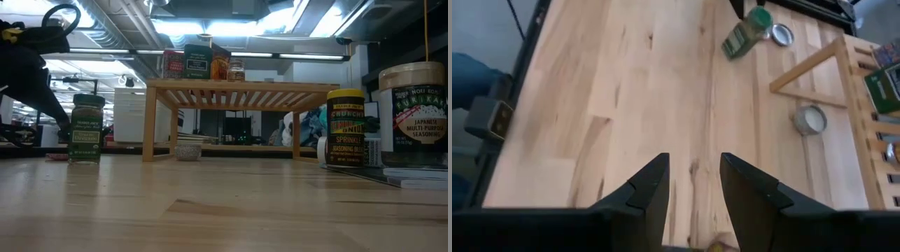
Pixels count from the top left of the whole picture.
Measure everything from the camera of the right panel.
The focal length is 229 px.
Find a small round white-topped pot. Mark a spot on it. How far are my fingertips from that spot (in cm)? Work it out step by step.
Where the fingertips would meet: at (696, 164), depth: about 10.9 cm
Small round white-topped pot: at (810, 120), depth: about 45.4 cm
Ahead = object depth - fingertip depth = 45.4 - 10.9 = 34.5 cm
Right of the fingertips: about 26.3 cm
Down from the fingertips: about -3.0 cm
Total distance = sqrt(ahead^2 + right^2 + down^2) = sqrt(34.5^2 + 26.3^2 + (-3.0)^2) = 43.5 cm
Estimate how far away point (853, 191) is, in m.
0.474
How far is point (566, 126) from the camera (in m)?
0.342
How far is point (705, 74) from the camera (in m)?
0.449
